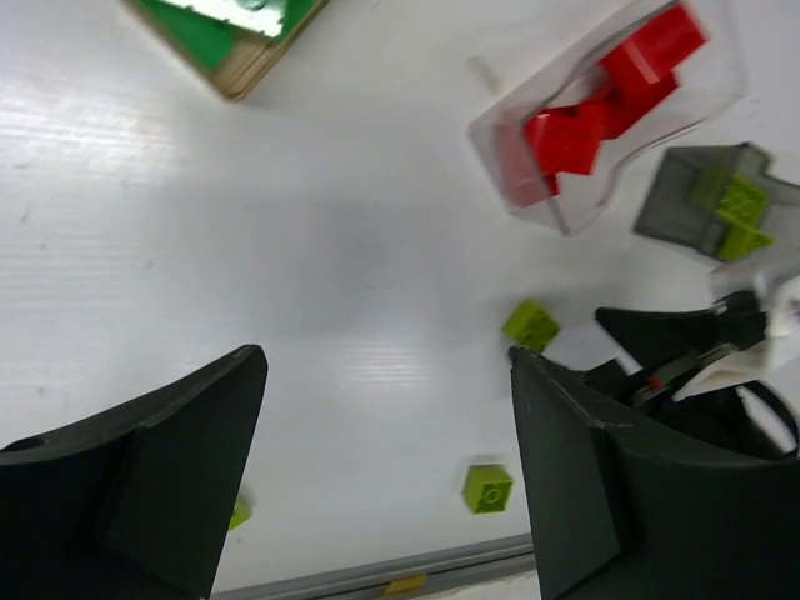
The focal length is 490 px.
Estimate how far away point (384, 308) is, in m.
0.341
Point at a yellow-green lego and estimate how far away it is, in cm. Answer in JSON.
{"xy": [488, 488], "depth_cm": 40.4}
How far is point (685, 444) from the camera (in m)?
0.077
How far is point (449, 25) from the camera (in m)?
0.299
